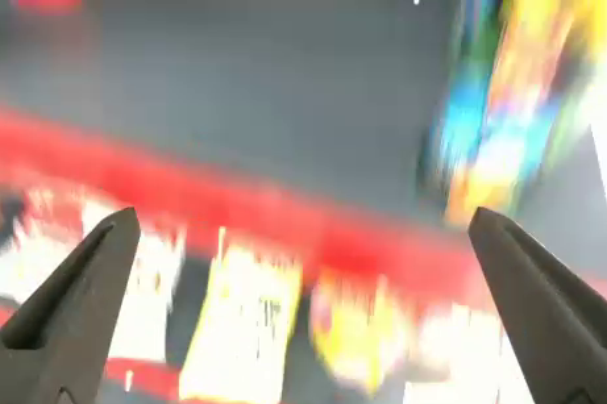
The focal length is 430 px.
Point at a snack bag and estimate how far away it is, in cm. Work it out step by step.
Pixel: (232, 374)
Endpoints: (201, 314), (289, 338)
Size in the image = sqrt((289 - 201)^2 + (338 - 314)^2) = 91 px
Physical size: about 13.2 cm
Distance = focal length * physical size / size in the image = 430 * 13.2 / 91 = 62.4 cm
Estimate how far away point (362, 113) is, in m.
0.290
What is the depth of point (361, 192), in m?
0.248
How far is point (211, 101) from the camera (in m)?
0.287
